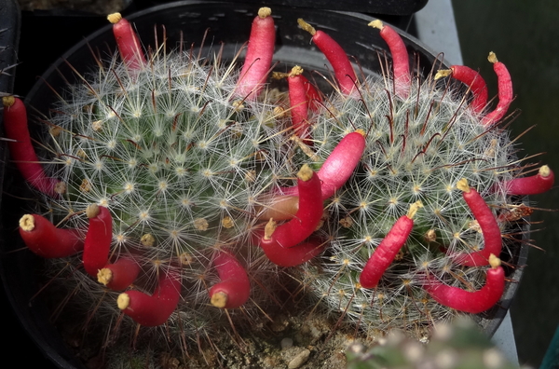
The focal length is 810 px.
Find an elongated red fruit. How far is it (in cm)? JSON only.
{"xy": [257, 56], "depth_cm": 15.4}
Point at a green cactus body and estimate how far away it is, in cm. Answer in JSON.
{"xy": [168, 176], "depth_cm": 13.7}
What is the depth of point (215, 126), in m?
0.143
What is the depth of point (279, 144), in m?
0.148
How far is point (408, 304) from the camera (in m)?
0.145
